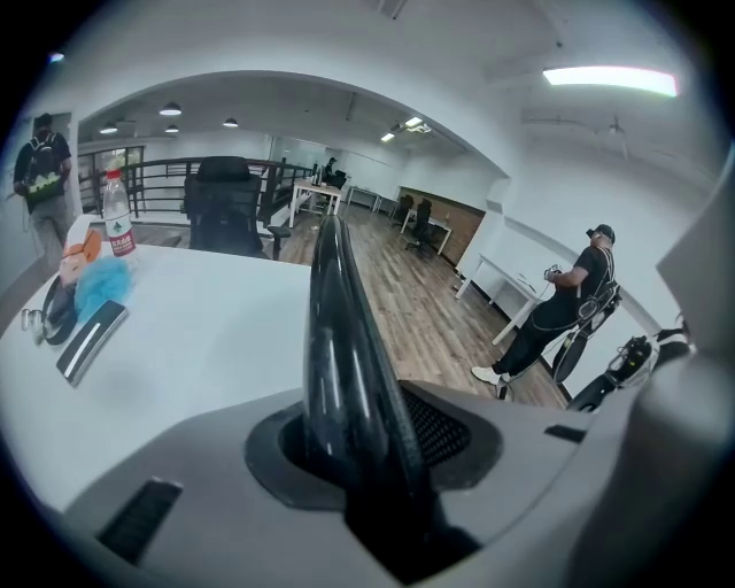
Tell me the distance from the viewpoint to the point at x=496, y=171. (in meters) -> 2.37 metres.
Between the point at x=512, y=363 and the point at x=490, y=293, how far is it in meters? -> 2.02 metres.
Tell me the distance between the camera and the point at x=404, y=200. (in meters) -> 5.08 metres.
between the point at x=379, y=249 and the point at x=512, y=363 which is further from camera -> The point at x=379, y=249.
Distance, the point at x=449, y=348 to the point at x=404, y=200 in meters? -> 5.04 metres.
For this image, is the point at x=490, y=293 less than 1.5 metres away from the camera? -> No.
Camera-wise, the point at x=449, y=348 or the point at x=384, y=254, which is closer? -> The point at x=449, y=348.
Estimate the distance that separates the point at x=379, y=249 and the point at x=496, y=171. (in meters) -> 2.70 metres.
